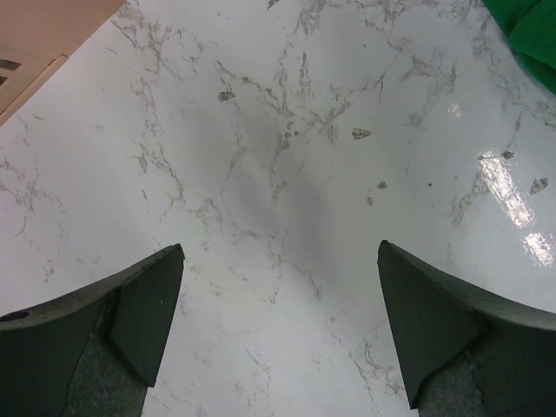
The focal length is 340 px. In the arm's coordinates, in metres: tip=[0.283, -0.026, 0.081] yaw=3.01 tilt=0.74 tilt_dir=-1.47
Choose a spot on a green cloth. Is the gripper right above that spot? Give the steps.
Green cloth: at (526, 21)
Going straight down, the gripper lands at: (303, 220)
Error right in the image ~ 0.115 m
Error up in the image ~ 0.110 m
Image right, in the arm's axes = (cos(yaw), sin(yaw)) = (cos(3.01), sin(3.01)) = (-0.991, 0.131)
Image up, in the arm's axes = (-sin(yaw), cos(yaw)) = (-0.131, -0.991)
Move = error right * image right + error up * image up = 0.115 * (-0.991, 0.131) + 0.110 * (-0.131, -0.991) = (-0.128, -0.094) m
New position = tip + move = (0.283, -0.026) + (-0.128, -0.094) = (0.155, -0.120) m
Length of the move = sqrt((-0.128)**2 + (-0.094)**2) = 0.159 m
Lined up (within 0.02 m)? 0.159 >= 0.02, so no
